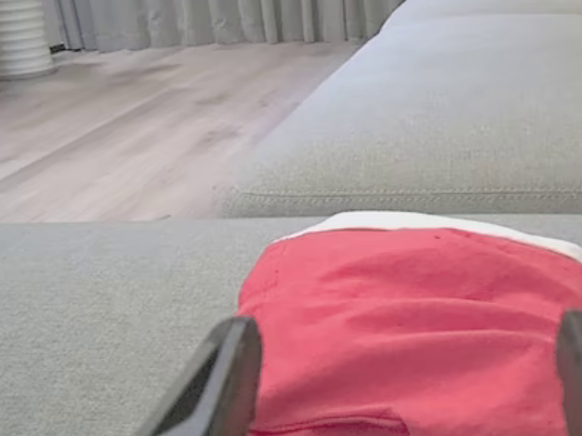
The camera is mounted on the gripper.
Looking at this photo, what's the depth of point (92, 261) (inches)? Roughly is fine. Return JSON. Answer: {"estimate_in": 19}
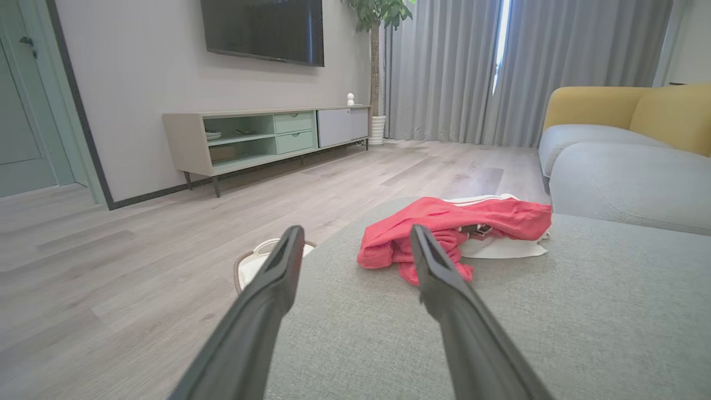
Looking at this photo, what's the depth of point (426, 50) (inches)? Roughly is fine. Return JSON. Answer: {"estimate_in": 139}
